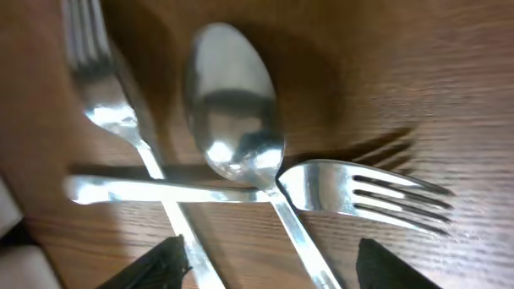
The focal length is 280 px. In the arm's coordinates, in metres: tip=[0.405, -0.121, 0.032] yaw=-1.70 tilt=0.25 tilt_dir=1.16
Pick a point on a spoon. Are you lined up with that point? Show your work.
Spoon: pixel (232, 101)
Where the gripper would land: (287, 198)
Gap right in the picture ≈ -0.019 m
Gap up in the picture ≈ 0.047 m
Picture right, in the arm's axes = (cos(yaw), sin(yaw)) = (cos(-1.70), sin(-1.70)) = (-0.129, -0.992)
Picture up, in the arm's axes = (-sin(yaw), cos(yaw)) = (0.992, -0.129)
Move = gap right · picture right + gap up · picture up = -0.019 · (-0.129, -0.992) + 0.047 · (0.992, -0.129) = (0.049, 0.013) m
New position = tip + move = (0.405, -0.121) + (0.049, 0.013) = (0.454, -0.108) m
Length of the move = √(0.049² + 0.013²) = 0.051 m
Lined up (within 0.02 m)? 0.051 ≥ 0.02, so no
